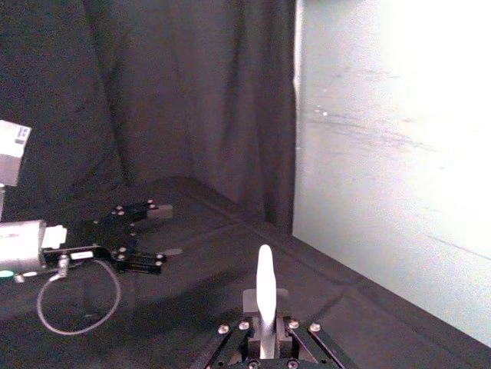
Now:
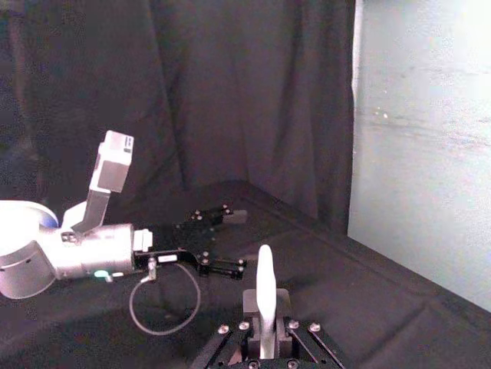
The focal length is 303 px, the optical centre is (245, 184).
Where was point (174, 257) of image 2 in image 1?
[89, 254]
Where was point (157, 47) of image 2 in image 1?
[91, 37]
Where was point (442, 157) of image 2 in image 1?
[374, 154]
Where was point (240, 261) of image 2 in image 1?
[159, 256]
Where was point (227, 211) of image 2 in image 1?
[152, 205]
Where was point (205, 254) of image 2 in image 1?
[122, 249]
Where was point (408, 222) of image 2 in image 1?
[347, 216]
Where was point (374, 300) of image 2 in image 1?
[299, 291]
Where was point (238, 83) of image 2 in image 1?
[181, 78]
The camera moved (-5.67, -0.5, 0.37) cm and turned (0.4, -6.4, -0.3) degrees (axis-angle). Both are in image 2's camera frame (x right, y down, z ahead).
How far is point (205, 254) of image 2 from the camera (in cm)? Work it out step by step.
Same point in image 1: (122, 249)
Lens distortion: small
Corrected for the turn = (122, 249) rotated by (-0.4, 6.4, 0.3) degrees = (159, 248)
Shift in x = 159 - 205 = -46 px
Pixels from centre = 159 - 245 = -86 px
Depth = (focal length * move right - pixels from centre * move ahead) / shift = (303 * (-5.67) - (-86) * 0.37) / (-46) = (-1718.01 - (-31.82)) / (-46) = -1686.19 / (-46) = 36.7 cm
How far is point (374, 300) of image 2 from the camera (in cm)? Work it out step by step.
Same point in image 1: (299, 291)
Lens distortion: small
Corrected for the turn = (299, 291) rotated by (-0.4, 6.4, 0.3) degrees = (334, 297)
Shift in x = 334 - 374 = -40 px
Pixels from centre = 334 - 245 = 89 px
Depth = (focal length * move right - pixels from centre * move ahead) / shift = (303 * (-5.67) - 89 * 0.37) / (-40) = (-1718.01 - 32.93) / (-40) = -1750.94 / (-40) = 43.8 cm
